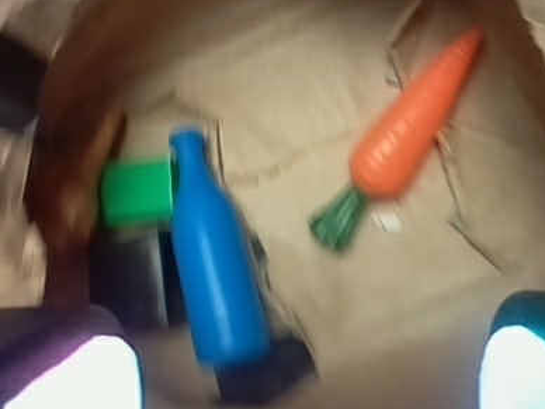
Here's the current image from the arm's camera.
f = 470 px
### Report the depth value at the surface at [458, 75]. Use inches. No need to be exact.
The camera is 8 in from the surface at [458, 75].

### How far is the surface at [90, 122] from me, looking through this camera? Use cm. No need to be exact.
It's roughly 24 cm from the lens.

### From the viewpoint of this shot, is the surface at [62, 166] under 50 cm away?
yes

